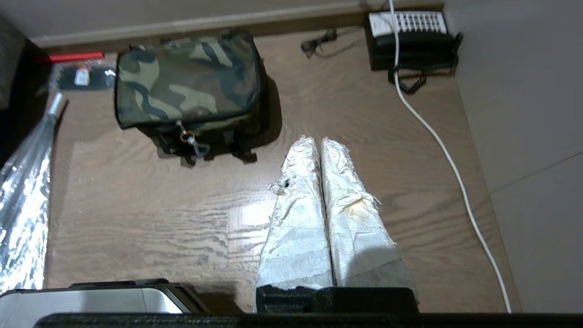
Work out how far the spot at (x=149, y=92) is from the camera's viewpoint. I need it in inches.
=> about 24.0 in
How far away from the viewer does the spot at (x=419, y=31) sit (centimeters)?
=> about 71.0 cm
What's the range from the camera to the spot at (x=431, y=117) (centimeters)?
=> about 72.1 cm
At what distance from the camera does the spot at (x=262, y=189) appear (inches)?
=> about 27.5 in
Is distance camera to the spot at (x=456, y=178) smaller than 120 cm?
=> yes
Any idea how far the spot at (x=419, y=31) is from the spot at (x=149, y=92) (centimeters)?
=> about 63.8 cm
